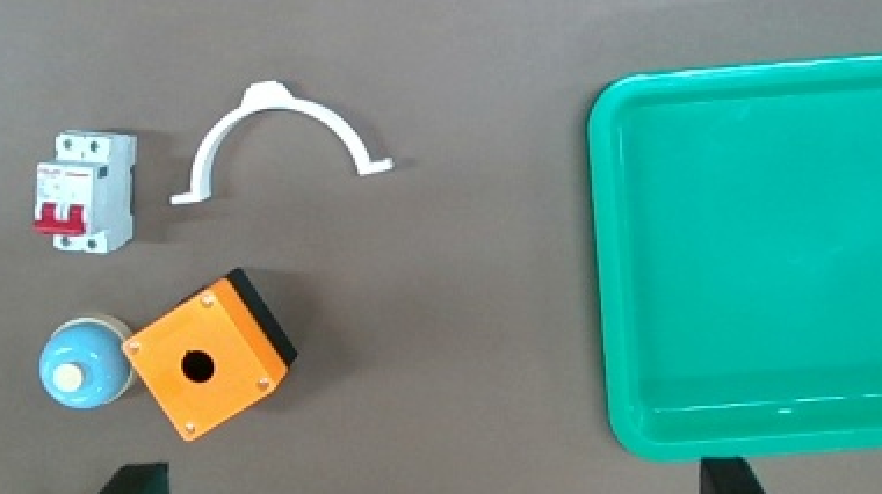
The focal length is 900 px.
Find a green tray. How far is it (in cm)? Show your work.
Position in the image: (852, 249)
Edge pixels: (842, 58), (869, 446)
Size in pixels = √((869 − 842)² + (446 − 58)²) = 389 px
True size ≈ 26.2 cm
Distance from the camera = focal length × true size ÷ size in pixels = 900 × 26.2 ÷ 389 = 60.6 cm
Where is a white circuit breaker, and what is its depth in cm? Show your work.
Position in the image: (84, 191)
Edge pixels: (81, 252), (87, 133)
Size in pixels = √((87 − 81)² + (252 − 133)²) = 119 px
True size ≈ 7.7 cm
Distance from the camera = focal length × true size ÷ size in pixels = 900 × 7.7 ÷ 119 = 58.2 cm
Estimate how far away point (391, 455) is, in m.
0.641
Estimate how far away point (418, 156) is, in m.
0.616
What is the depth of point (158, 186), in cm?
62.5
